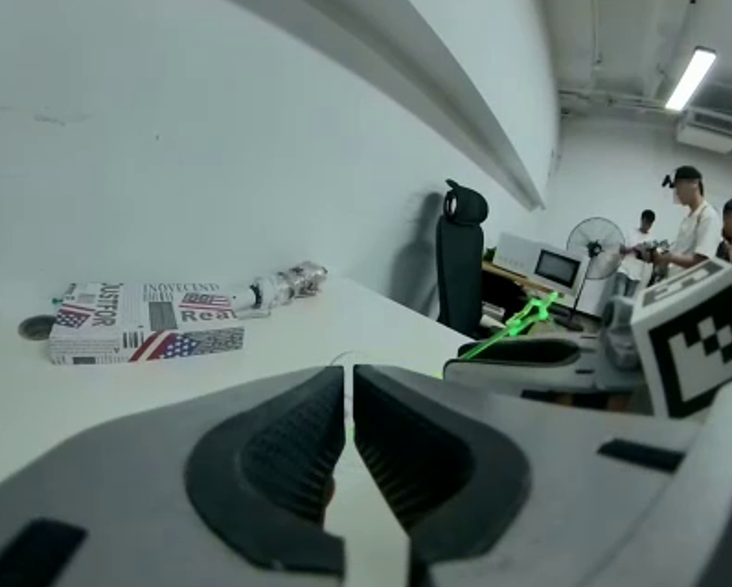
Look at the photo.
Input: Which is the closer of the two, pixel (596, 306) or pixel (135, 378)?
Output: pixel (135, 378)
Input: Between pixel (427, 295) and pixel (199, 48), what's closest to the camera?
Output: pixel (199, 48)
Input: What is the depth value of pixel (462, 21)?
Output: about 60.4 centimetres
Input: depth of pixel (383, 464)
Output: about 10.0 centimetres
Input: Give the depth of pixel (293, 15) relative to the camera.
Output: about 39.9 centimetres
